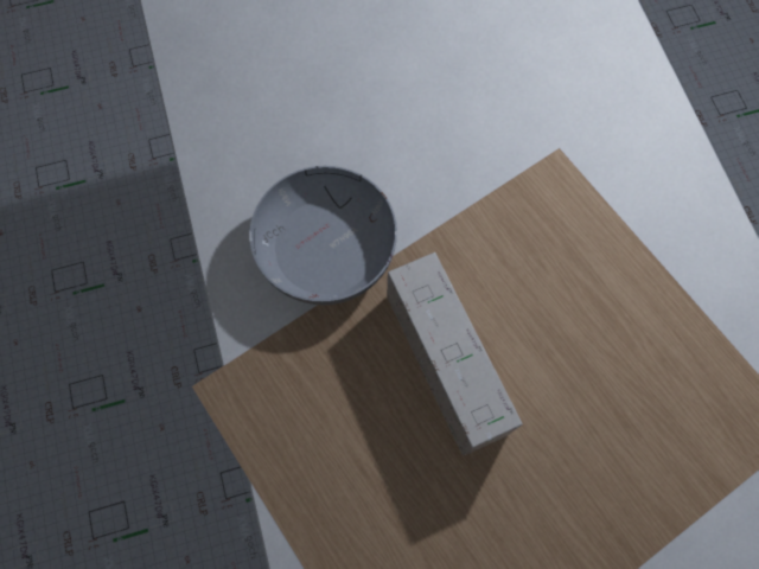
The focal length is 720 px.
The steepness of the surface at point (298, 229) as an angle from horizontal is 0 deg.
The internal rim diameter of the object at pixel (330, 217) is 12 centimetres.
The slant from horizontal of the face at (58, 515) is 0 deg.
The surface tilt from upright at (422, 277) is 90 deg.
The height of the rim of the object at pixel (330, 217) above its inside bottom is 3 centimetres.
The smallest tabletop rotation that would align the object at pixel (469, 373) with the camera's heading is 25 deg.
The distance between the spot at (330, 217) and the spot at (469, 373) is 20 centimetres.
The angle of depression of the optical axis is 71 deg.
